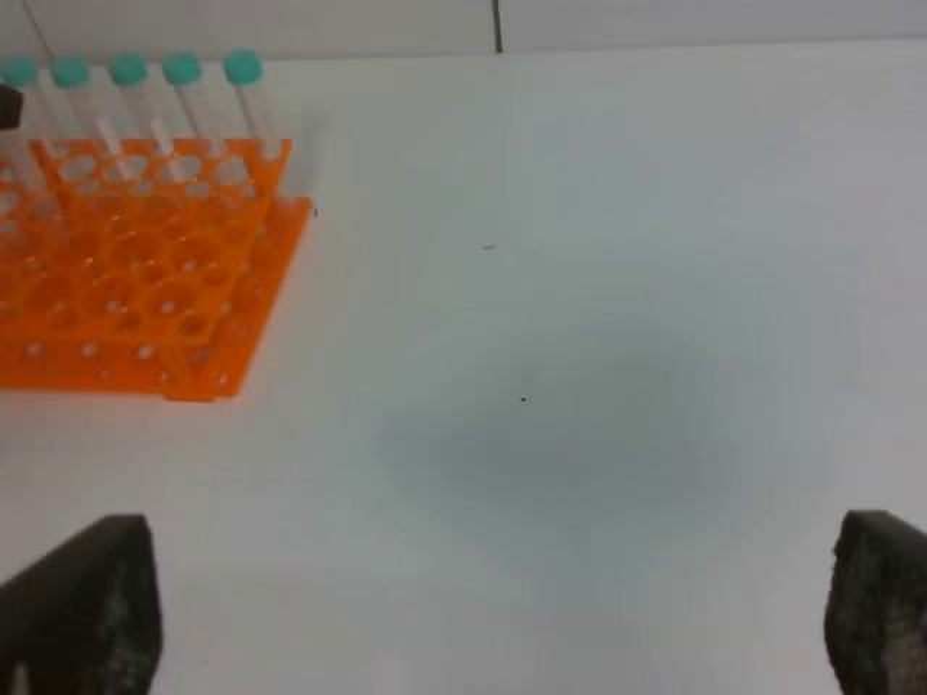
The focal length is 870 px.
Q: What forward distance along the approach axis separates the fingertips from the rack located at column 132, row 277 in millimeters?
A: Around 377 mm to go.
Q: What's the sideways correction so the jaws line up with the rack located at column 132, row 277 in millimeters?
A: Something like 189 mm left.
